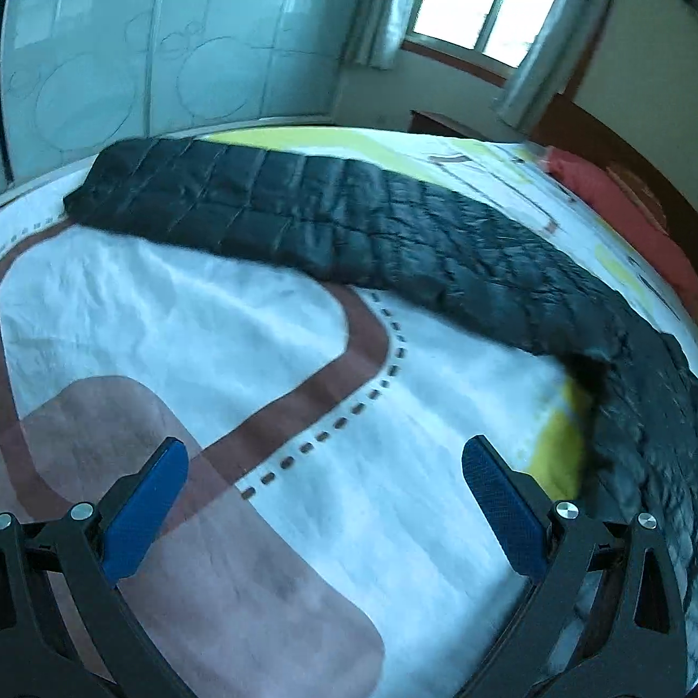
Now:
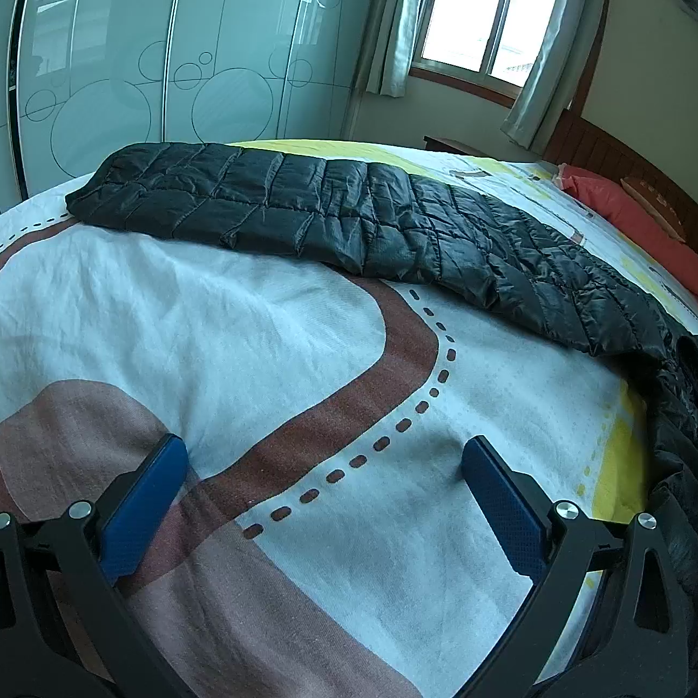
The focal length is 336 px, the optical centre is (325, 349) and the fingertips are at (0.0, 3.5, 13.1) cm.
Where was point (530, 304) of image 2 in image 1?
[479, 308]
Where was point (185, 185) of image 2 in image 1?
[175, 187]
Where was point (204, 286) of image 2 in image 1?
[197, 293]
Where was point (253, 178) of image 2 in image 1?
[237, 180]
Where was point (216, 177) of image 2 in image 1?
[202, 179]
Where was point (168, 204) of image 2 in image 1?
[159, 208]
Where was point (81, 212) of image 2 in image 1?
[79, 215]
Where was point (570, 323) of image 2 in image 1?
[517, 325]
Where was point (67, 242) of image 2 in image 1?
[69, 245]
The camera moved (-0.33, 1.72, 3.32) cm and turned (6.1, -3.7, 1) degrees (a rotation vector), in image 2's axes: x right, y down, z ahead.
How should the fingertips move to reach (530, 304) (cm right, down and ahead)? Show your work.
Match in image 1: (479, 308)
Lens distortion: significant, but it mostly cancels in the depth
Without the rotation = (479, 308) rotated by (-6.1, 3.7, -1) degrees = (504, 340)
Disparity in y = 340 − 304 = 36 px
Pixels from centre = 340 − 349 = -9 px
Depth = (focal length × move down − pixels from centre × move ahead) / disparity = (336 × 1.72 − (-9) × 3.32) / 36 = (577.92 − (-29.88)) / 36 = 607.8 / 36 = 16.9 cm
Right of the camera ≈ 12.1 cm
Down from the camera ≈ -2.6 cm
From the fingertips = (right, down, depth) − fingertips = (12.1, -2.6, 16.9) − (0.0, 3.5, 13.1) = (12.1, -6.1, 3.8) cm
Would the fingertips close on that exact spot? no
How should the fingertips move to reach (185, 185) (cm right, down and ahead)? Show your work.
Match in image 1: (175, 187)
Lens distortion: significant, but it mostly cancels in the depth
Without the rotation = (175, 187) rotated by (-6.1, 3.7, -1) degrees = (204, 235)
Disparity in y = 235 − 185 = 50 px
Pixels from centre = 235 − 349 = -114 px
Depth = (focal length × move down − pixels from centre × move ahead) / disparity = (336 × 1.72 − (-114) × 3.32) / 50 = (577.92 − (-378.48)) / 50 = 956.4 / 50 = 19.1 cm
Right of the camera ≈ -9.3 cm
Down from the camera ≈ -11.0 cm
From the fingertips = (right, down, depth) − fingertips = (-9.3, -11.0, 19.1) − (0.0, 3.5, 13.1) = (-9.3, -14.5, 6.0) cm
Would the fingertips close on that exact spot? no
